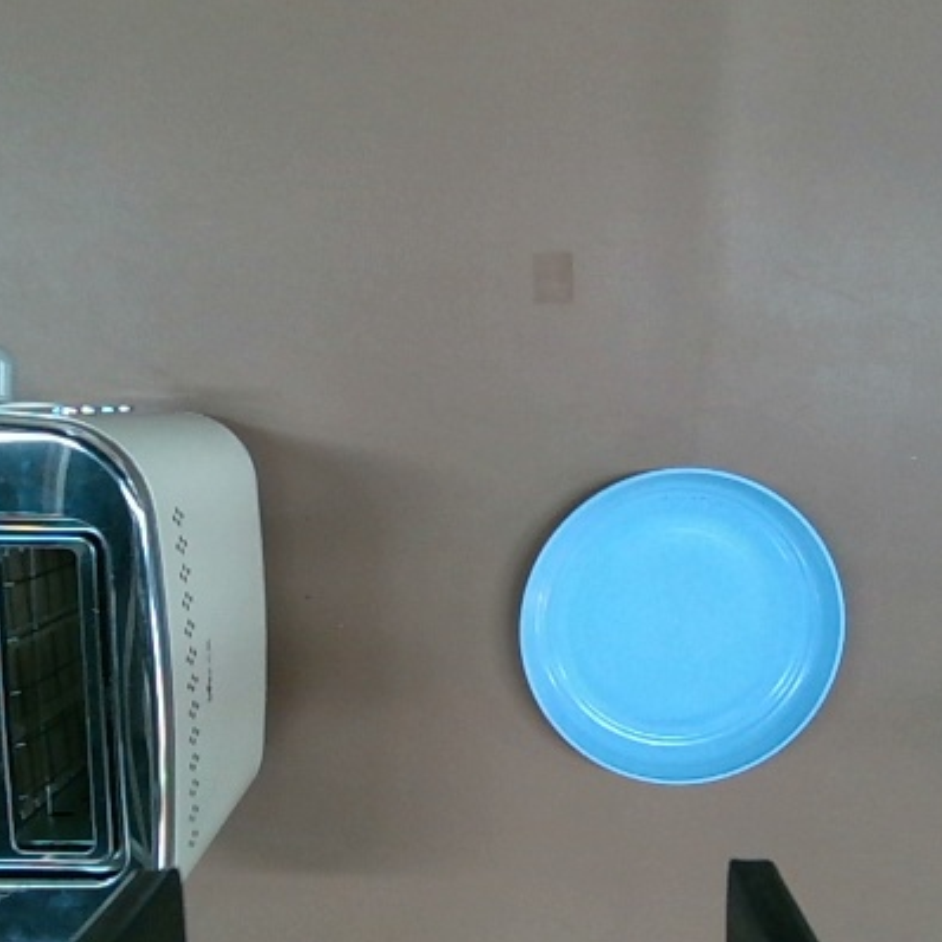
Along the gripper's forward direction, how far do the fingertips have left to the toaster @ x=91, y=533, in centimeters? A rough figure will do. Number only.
22
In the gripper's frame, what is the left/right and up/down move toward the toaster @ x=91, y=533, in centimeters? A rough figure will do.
17 to the left, 4 up
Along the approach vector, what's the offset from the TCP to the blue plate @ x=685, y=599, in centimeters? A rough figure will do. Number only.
41
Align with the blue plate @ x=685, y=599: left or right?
right
